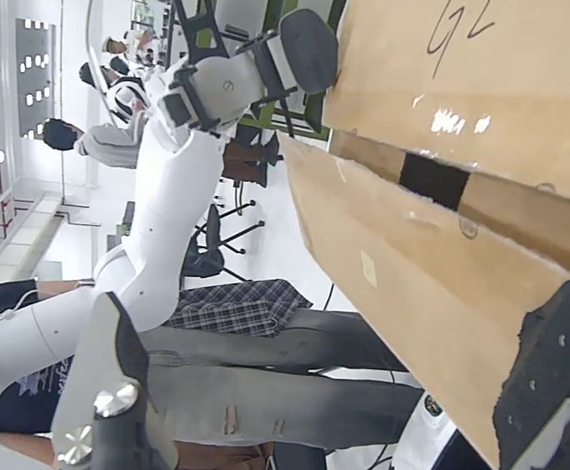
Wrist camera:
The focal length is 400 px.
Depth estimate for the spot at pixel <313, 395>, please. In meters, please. 0.890 meters.
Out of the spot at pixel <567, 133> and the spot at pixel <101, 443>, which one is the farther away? The spot at pixel <567, 133>.
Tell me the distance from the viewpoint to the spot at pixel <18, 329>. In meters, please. 0.566 meters.
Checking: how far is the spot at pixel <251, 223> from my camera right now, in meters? 3.732 meters.
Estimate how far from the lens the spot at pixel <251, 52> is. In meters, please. 0.346 meters.
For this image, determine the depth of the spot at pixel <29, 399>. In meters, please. 0.809 meters.
